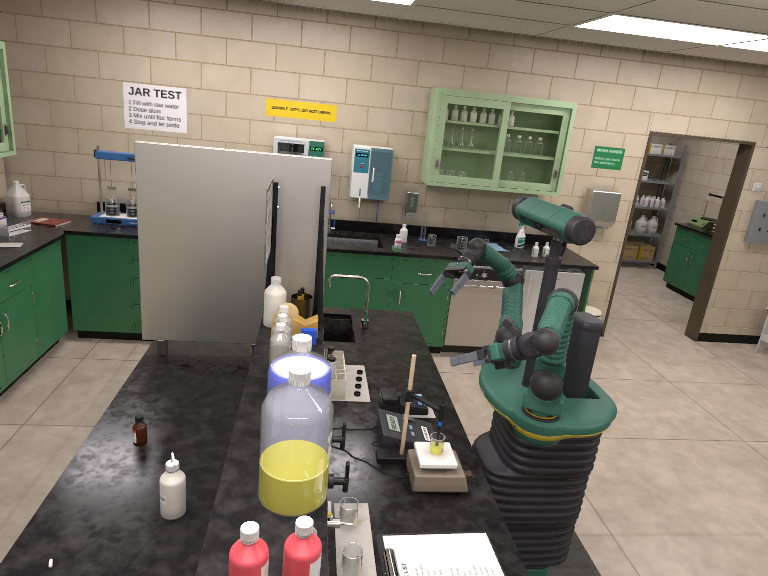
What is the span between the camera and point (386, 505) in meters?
1.640

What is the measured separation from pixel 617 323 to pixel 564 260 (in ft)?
6.053

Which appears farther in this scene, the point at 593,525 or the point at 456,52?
the point at 456,52

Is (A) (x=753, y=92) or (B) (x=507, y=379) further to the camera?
(A) (x=753, y=92)

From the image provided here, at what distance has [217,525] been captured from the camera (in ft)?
3.883

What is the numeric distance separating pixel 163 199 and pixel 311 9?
3.009 meters

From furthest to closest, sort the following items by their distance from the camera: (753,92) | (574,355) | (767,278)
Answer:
(767,278)
(753,92)
(574,355)

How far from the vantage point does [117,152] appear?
14.325 ft

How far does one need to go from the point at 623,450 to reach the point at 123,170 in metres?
4.507

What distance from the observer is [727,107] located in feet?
16.882

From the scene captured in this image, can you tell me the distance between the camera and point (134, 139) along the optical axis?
4.665 meters

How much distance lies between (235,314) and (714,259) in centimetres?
524.5

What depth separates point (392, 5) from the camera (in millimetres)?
4046

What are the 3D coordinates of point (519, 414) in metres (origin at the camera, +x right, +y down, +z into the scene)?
(0.464, 0.433, 1.890)

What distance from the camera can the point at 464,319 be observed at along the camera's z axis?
483.2 cm

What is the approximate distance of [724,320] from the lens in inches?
231.73

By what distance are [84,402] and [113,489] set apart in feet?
7.885

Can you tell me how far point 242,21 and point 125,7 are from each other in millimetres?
899

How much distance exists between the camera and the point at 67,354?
4.265m

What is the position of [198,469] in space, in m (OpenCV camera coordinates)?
(-0.574, 0.562, 1.711)

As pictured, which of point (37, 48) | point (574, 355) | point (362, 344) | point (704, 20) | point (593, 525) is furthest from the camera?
point (37, 48)

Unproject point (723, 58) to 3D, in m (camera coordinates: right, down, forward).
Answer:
(3.036, -2.053, 4.942)

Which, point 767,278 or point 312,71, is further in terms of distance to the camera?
point 767,278
